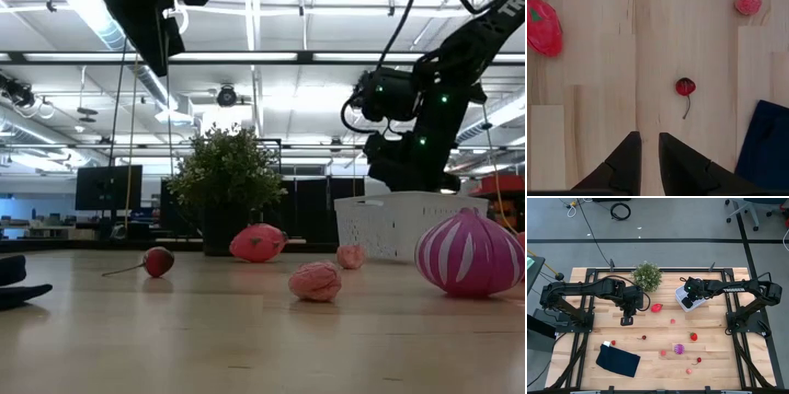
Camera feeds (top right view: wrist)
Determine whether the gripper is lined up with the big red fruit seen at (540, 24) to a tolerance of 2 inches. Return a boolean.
False

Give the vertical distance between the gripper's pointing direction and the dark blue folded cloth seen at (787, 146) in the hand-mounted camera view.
Down by 4.1 inches

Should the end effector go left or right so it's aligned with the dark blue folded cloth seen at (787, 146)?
Right

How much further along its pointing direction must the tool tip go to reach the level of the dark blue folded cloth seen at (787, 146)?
7.1 inches

